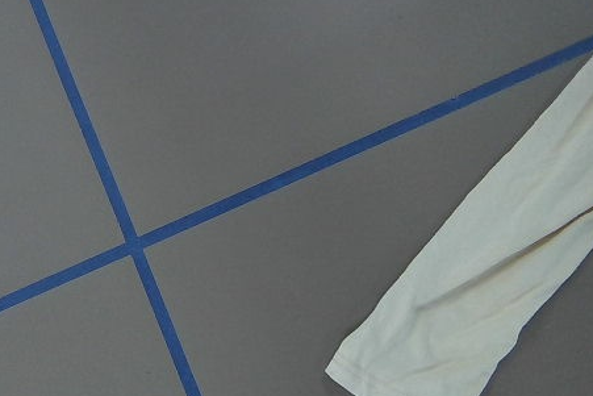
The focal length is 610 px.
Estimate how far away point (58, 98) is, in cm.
49.1
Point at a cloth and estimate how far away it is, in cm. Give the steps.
Position in the image: (425, 353)
Edges: (480, 181), (580, 262)
Apparent span = √((580 − 480)² + (262 − 181)²) = 129 px
Physical span ≈ 8.9 cm
Depth = focal length × physical span ÷ apparent span = 610 × 8.9 ÷ 129 = 42.1 cm
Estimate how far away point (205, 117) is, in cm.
47.5
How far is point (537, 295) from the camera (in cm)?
42.7
